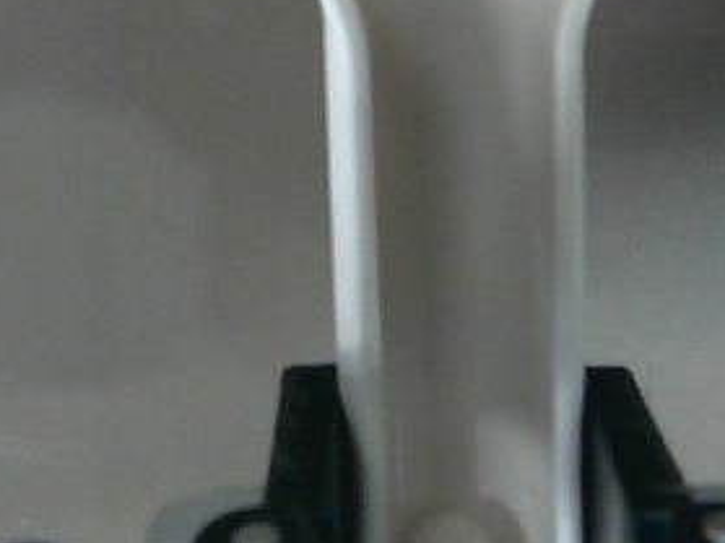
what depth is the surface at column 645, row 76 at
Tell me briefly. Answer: About 21.9 cm.
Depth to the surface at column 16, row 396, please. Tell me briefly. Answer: It's roughly 23.4 cm from the lens.
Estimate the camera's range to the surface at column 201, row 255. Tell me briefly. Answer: I'd say 22.5 cm.
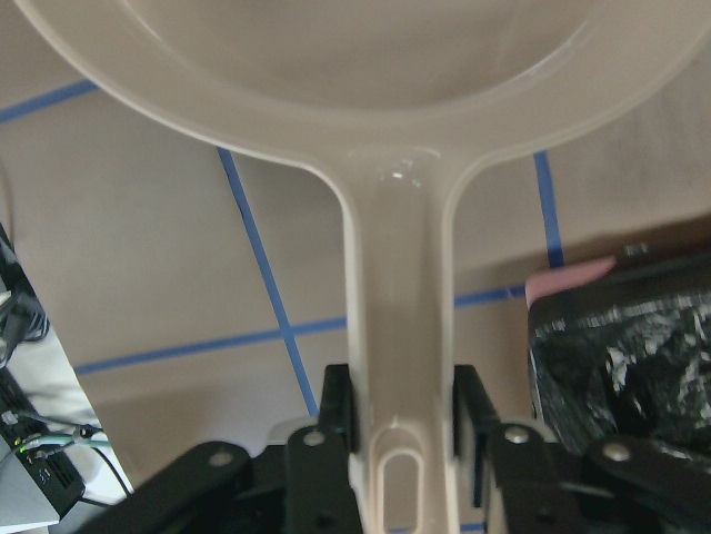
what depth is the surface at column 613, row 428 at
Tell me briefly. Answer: About 39.7 cm.
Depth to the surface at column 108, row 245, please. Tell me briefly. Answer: It's roughly 48.8 cm from the lens.
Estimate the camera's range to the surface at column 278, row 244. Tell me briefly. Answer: I'd say 45.9 cm.
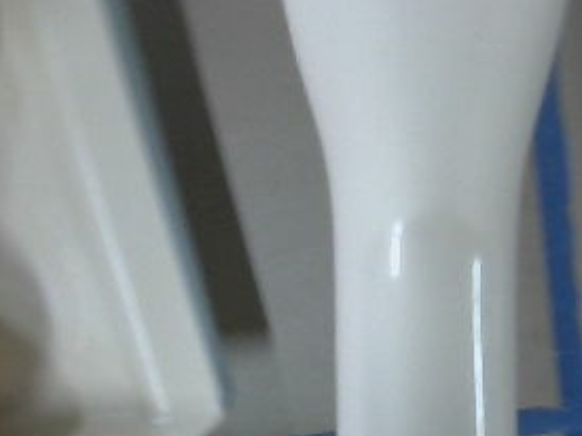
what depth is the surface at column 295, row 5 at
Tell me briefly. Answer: About 13.4 cm.
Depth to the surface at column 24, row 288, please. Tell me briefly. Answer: It's roughly 32.1 cm from the lens.
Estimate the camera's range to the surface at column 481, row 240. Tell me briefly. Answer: I'd say 12.8 cm.
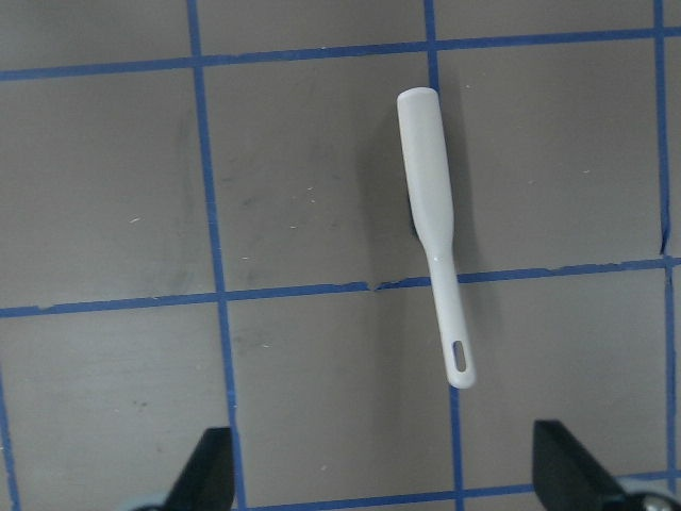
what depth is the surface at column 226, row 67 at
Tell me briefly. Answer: About 48.9 cm.
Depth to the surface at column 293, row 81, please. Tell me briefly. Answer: It's roughly 49.2 cm from the lens.
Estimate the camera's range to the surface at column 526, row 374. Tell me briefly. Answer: I'd say 52.9 cm.
